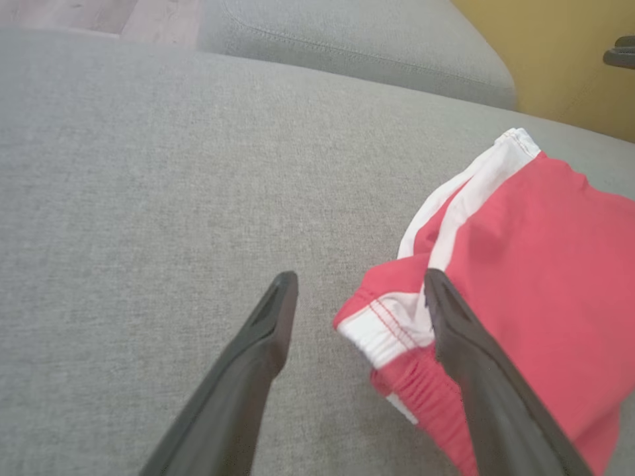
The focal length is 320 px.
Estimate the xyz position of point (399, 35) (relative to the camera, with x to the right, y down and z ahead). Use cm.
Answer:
(13.2, -32.6, 51.3)

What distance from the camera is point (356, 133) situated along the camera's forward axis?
26.4 cm

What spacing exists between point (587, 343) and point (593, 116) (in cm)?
61.9

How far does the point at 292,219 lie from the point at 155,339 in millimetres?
91

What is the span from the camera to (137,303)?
151mm

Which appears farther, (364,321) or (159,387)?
(159,387)

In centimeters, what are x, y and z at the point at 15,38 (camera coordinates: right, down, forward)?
(-23.8, -15.8, 27.4)

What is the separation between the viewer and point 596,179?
12.09 inches

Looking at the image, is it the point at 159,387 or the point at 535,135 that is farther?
the point at 535,135

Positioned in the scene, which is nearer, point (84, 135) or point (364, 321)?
point (364, 321)

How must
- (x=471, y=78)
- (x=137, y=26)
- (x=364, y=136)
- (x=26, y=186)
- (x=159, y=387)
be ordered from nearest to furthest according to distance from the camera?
(x=159, y=387)
(x=26, y=186)
(x=364, y=136)
(x=471, y=78)
(x=137, y=26)

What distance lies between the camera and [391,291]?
120 millimetres

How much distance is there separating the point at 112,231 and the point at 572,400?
23.4cm

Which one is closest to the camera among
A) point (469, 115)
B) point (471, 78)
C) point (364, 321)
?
point (364, 321)

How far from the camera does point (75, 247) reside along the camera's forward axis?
163mm

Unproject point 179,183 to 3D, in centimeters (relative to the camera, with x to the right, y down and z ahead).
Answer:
(-7.8, -3.1, 19.6)

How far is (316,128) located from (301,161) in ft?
0.148

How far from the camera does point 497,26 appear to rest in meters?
0.694

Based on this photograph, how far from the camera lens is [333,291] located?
0.557 feet

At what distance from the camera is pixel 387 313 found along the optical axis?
110 mm

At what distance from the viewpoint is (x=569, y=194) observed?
0.802 feet

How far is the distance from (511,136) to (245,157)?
243 millimetres

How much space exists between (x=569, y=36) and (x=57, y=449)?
80.9 centimetres
